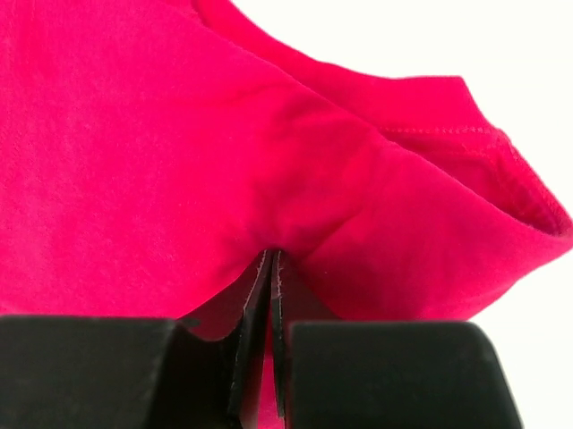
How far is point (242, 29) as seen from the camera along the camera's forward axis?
13.4 centimetres

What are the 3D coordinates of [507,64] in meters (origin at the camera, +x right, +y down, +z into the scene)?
(0.075, -0.053, 0.118)

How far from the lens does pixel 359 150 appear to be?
5.21 inches

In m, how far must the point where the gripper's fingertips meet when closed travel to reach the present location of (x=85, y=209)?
0.09

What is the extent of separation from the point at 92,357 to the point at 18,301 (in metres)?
0.19

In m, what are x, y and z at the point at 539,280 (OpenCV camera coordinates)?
(0.096, 0.023, 0.131)

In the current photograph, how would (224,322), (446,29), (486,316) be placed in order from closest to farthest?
(224,322)
(446,29)
(486,316)

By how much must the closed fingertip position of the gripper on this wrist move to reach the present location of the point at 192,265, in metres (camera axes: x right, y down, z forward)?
(-0.035, 0.003, 0.003)

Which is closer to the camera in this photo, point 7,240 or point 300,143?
point 300,143

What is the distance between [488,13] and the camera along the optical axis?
0.382 feet

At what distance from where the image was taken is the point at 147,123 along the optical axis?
14.7 cm

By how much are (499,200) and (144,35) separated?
0.15 metres

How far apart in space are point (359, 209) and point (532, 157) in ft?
0.21

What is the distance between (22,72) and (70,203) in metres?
0.06

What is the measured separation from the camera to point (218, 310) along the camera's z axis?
0.276 feet

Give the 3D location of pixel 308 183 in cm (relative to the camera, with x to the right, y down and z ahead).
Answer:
(0.8, -1.4, 13.7)

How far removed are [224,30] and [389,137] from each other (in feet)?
0.25

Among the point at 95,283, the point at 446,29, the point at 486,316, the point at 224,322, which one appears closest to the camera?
the point at 224,322

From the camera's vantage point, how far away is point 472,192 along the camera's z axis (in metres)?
0.12

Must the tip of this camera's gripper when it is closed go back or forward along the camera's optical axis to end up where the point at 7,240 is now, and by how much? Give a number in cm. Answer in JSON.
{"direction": "forward", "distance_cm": 2.0}

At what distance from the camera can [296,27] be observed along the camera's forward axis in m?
0.13

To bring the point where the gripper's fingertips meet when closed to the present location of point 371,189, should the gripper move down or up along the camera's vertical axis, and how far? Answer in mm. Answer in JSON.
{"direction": "up", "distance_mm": 28}

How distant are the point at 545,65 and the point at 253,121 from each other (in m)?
0.10

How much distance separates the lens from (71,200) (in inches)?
6.31

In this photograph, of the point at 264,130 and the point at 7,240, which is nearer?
the point at 264,130

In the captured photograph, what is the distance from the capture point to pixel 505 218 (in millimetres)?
122
